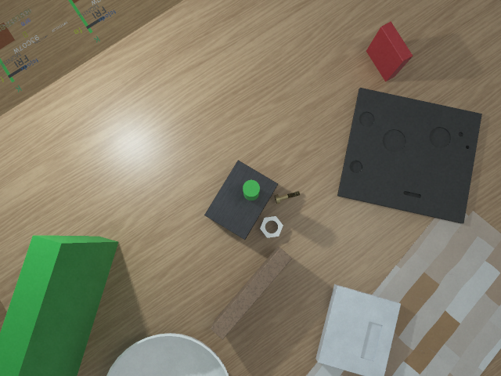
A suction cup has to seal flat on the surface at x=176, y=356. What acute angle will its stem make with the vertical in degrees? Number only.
13
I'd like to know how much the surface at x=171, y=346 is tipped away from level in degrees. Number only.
40
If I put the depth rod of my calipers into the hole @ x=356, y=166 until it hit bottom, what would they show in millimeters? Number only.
5
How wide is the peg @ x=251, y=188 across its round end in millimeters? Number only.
23
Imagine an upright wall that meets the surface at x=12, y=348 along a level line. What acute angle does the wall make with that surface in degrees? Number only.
90
